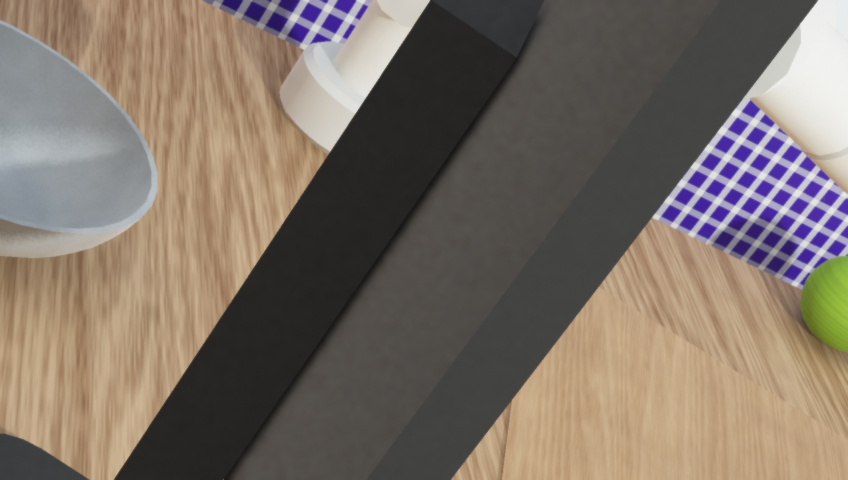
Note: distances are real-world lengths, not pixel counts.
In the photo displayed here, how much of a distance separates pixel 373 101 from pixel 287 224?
0.136ft

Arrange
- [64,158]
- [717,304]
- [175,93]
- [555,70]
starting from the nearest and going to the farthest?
[555,70]
[64,158]
[175,93]
[717,304]

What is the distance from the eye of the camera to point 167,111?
976mm

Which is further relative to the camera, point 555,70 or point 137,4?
point 137,4

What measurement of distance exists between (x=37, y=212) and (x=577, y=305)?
2.101 ft

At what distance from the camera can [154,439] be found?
0.518m

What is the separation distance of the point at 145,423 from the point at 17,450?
0.267 ft

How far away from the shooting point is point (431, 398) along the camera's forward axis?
0.218 m

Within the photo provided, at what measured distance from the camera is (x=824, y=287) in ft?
3.959

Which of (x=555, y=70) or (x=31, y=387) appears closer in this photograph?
(x=555, y=70)

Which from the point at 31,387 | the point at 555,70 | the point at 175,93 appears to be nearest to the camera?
the point at 555,70

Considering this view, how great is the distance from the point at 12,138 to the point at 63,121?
0.024 m

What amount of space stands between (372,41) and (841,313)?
371 millimetres

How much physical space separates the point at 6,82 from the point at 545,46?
49.7 cm

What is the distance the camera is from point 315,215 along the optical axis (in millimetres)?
483

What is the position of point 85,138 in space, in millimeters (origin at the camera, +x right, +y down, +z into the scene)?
(-152, -46, 851)

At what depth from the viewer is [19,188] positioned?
0.831 m

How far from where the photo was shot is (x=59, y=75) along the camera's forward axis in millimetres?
858

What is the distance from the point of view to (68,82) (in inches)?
33.77

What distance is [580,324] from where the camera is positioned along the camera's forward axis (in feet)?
3.431

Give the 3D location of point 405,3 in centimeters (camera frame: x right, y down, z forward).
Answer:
(-1.0, -12.5, 100.4)

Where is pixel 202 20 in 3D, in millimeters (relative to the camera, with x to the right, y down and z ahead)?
(-127, -126, 1090)
